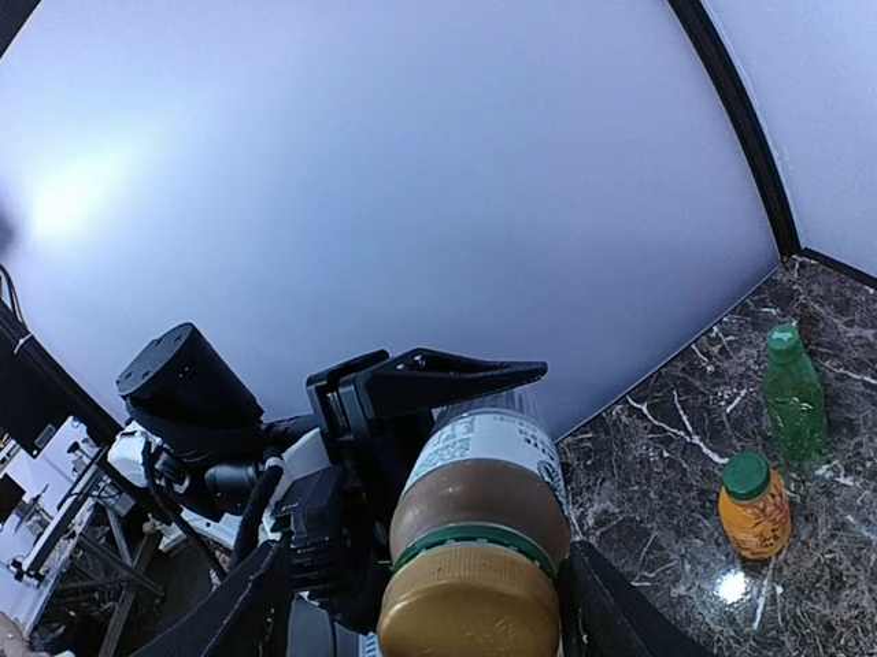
Counting only the direction the gripper points, the green cap at (747,471) is ahead of the jaw tips by sixteen centimetres.
Along the tool axis, the orange juice bottle at (754,503) sits beyond the tool tip by fourteen centimetres.
Distance from the claw tips to the slim green bottle at (792,389) is estimated at thirty-nine centimetres.
